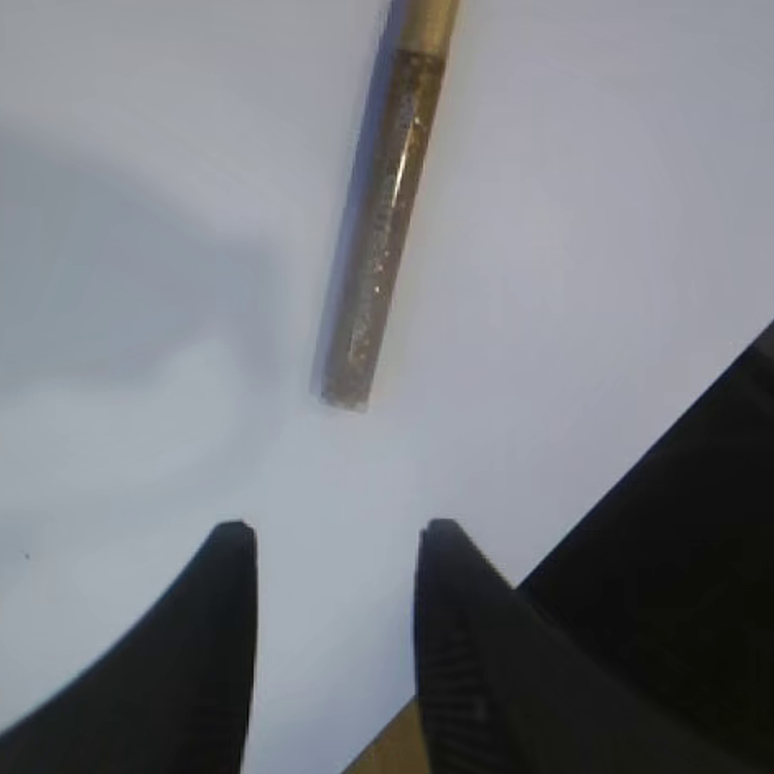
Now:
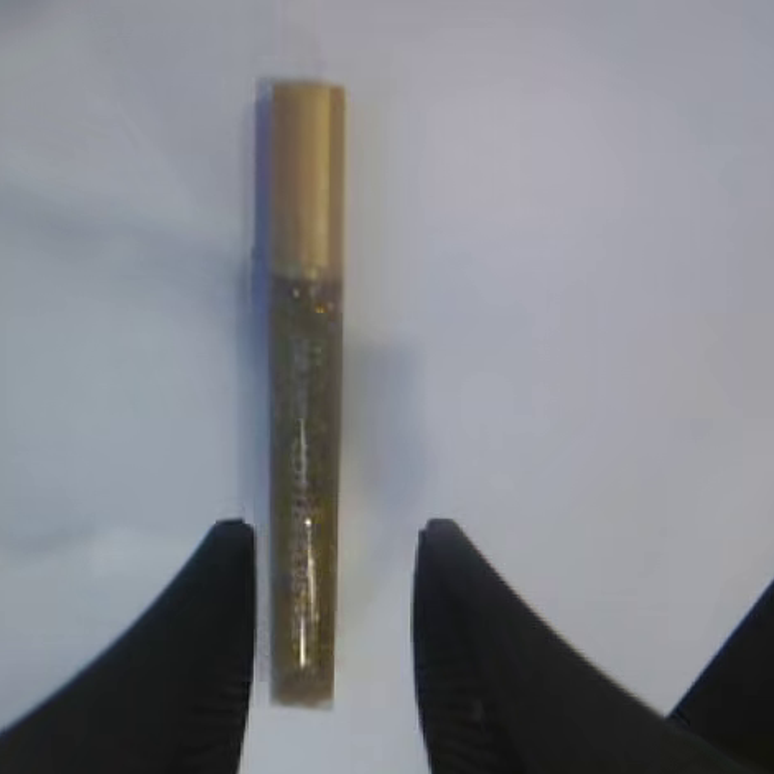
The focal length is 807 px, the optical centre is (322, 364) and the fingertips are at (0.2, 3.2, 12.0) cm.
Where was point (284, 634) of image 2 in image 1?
[344, 338]
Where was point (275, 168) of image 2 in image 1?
out of view
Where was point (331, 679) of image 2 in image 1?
[369, 388]
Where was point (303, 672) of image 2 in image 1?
[351, 368]
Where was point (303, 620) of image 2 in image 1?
[360, 329]
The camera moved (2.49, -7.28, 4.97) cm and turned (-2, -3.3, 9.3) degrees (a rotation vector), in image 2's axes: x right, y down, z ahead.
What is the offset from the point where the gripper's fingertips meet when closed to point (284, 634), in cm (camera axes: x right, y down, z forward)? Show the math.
Same point in image 1: (344, 338)
Lens distortion: small
Corrected for the turn = (344, 338) rotated by (2, 3.3, -9.3) degrees = (384, 303)
Disparity in y = 303 - 634 = -331 px
Pixels from centre = 303 - 364 = -61 px
Depth = (focal length · move down - pixels from centre · move ahead) / disparity = (807 · (-7.28) - (-61) · 4.97) / (-331) = (-5874.96 - (-303.17)) / (-331) = -5571.79 / (-331) = 16.8 cm
Right of the camera = (x - centre x) · depth / focal length = (284 - 322) · 16.8 / 807 = -0.8 cm
Down from the camera = (y - centre y) · depth / focal length = (634 - 364) · 16.8 / 807 = 5.6 cm
Offset = (right, down, depth) - fingertips = (-0.8, 5.6, 16.8) - (0.2, 3.2, 12.0) = (-1.0, 2.4, 4.8) cm
Between the fingers? no
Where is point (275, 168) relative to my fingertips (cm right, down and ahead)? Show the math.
Same point in image 1: out of view, so can't triangulate
Estimated depth ≈ 13.9 cm
Right of the camera = (x - centre x) · depth / focal length = (275 - 322) · 13.9 / 807 = -0.8 cm
Down from the camera = (y - centre y) · depth / focal length = (168 - 364) · 13.9 / 807 = -3.4 cm
Offset = (right, down, depth) - fingertips = (-0.8, -3.4, 13.9) - (0.2, 3.2, 12.0) = (-1.0, -6.6, 1.9) cm
Between the fingers? no
